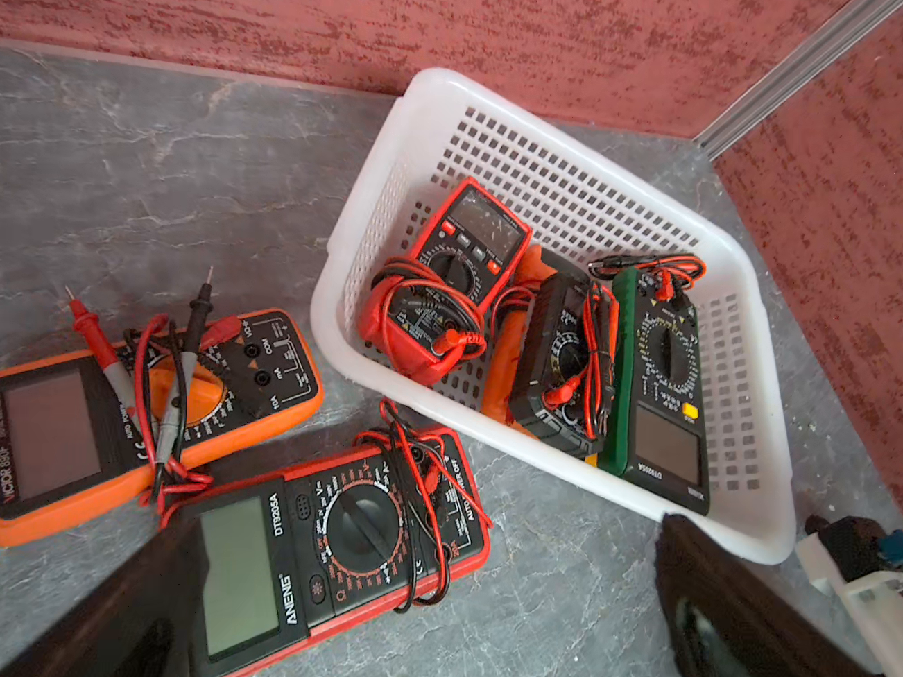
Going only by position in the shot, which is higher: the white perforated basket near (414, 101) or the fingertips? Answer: The white perforated basket near (414, 101)
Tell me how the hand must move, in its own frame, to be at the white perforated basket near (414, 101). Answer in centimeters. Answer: Left: 0.9 cm / up: 3.9 cm / forward: 31.0 cm
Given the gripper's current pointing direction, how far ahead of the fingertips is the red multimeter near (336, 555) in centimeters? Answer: About 10.9 cm
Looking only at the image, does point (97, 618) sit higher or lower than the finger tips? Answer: Lower
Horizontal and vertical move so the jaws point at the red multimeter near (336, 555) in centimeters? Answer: Left: 5.2 cm / down: 16.6 cm
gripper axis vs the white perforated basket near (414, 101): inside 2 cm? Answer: No
